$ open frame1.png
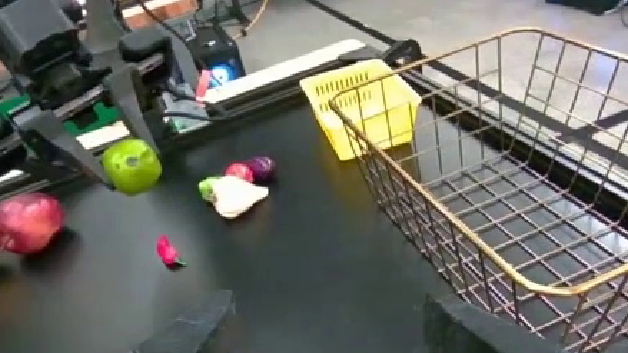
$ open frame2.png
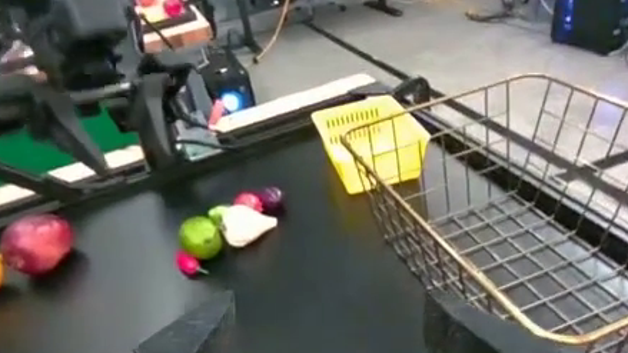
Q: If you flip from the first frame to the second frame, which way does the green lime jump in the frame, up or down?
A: down
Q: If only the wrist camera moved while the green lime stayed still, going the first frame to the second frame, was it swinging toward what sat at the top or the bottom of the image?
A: the top
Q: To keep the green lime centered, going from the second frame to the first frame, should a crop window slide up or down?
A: up
